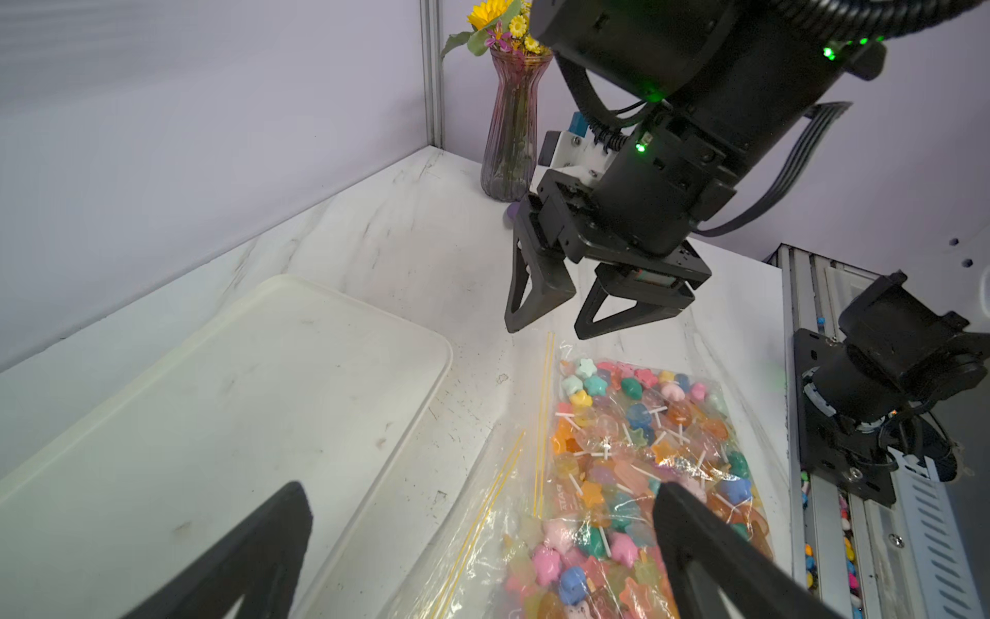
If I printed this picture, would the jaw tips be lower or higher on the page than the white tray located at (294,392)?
Lower.

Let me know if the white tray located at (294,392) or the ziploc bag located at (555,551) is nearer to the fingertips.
The ziploc bag.

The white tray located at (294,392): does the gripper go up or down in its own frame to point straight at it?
Down.

